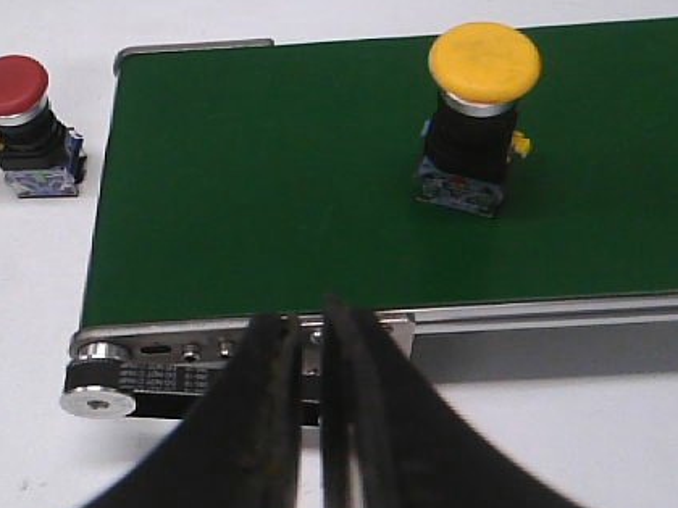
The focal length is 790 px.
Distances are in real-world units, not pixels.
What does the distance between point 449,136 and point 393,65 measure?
0.09 m

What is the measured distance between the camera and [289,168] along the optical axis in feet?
1.13

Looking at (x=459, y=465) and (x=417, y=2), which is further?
(x=417, y=2)

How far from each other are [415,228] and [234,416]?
0.807ft

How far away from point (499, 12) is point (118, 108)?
25.7 centimetres

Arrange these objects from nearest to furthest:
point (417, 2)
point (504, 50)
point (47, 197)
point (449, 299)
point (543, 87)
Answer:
point (504, 50)
point (449, 299)
point (543, 87)
point (47, 197)
point (417, 2)

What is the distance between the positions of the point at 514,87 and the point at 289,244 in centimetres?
10.9

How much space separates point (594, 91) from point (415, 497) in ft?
1.08

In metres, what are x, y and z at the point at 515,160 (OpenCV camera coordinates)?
(0.076, -0.041, 0.343)

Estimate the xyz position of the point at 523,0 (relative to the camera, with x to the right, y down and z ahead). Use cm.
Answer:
(11.8, -16.2, 49.9)

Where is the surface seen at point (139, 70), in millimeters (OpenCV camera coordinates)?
(-97, -90, 378)

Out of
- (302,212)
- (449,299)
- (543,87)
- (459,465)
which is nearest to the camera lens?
(459,465)

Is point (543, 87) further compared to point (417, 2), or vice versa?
point (417, 2)

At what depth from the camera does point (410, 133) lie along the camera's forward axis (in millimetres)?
353

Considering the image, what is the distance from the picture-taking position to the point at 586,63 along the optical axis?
37.4 cm

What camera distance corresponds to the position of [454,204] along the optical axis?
0.33 meters

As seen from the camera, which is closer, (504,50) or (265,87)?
(504,50)

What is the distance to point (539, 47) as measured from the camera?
1.248 ft

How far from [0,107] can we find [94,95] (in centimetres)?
10.8

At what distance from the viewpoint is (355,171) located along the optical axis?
0.34 metres

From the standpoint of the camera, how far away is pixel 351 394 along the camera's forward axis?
0.317ft

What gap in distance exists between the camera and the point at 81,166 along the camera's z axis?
0.43m

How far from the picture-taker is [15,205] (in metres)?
0.42
